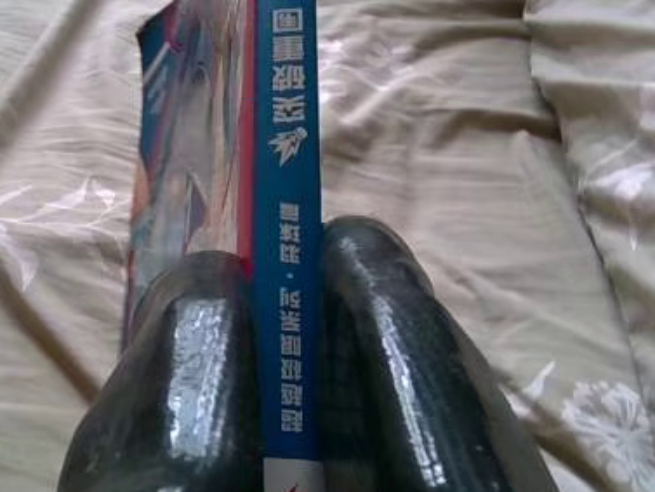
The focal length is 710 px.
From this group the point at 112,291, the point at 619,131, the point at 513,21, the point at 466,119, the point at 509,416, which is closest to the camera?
the point at 509,416

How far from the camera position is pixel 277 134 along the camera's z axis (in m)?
0.10

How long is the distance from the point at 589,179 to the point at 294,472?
407mm

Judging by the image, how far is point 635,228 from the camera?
0.39 metres

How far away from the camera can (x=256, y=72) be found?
3.86 inches

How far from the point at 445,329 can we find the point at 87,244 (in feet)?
1.11

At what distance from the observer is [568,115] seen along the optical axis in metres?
0.50

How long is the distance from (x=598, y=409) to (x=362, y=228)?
11.81 inches

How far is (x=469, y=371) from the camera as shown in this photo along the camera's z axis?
70mm

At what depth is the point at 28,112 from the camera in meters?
0.46

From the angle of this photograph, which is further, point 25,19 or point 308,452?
point 25,19

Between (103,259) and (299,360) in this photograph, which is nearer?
(299,360)

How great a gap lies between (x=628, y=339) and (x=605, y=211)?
79 mm

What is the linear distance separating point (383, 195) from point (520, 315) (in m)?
0.12

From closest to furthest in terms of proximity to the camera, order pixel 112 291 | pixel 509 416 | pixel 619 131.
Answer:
pixel 509 416 < pixel 112 291 < pixel 619 131

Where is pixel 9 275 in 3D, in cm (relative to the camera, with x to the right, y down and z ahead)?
(-17.2, 1.6, 35.4)

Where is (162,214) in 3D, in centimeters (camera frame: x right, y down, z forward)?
(-4.8, -0.9, 19.4)

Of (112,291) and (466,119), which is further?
(466,119)

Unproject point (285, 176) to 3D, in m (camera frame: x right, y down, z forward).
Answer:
(-0.006, -0.009, 0.093)

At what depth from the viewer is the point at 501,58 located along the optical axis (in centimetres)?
59.4

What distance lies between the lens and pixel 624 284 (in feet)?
1.28

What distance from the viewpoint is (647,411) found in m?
0.35
